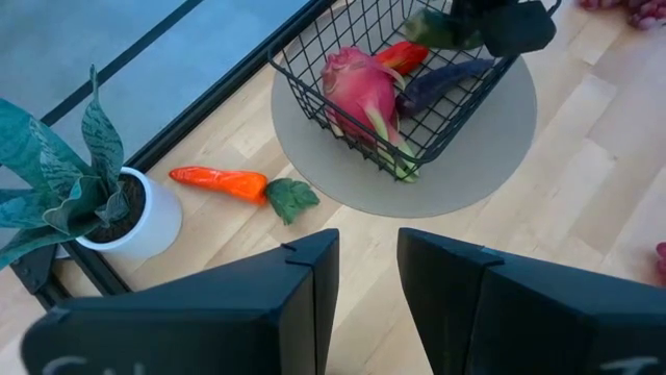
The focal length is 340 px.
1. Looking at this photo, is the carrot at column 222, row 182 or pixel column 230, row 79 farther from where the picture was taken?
pixel column 230, row 79
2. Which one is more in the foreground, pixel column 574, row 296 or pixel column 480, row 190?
pixel column 574, row 296
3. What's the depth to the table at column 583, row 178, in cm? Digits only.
43.1
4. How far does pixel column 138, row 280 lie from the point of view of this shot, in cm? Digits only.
41.8
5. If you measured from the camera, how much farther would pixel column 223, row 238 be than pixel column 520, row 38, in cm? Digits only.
12.5
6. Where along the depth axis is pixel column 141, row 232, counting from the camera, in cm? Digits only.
37.2
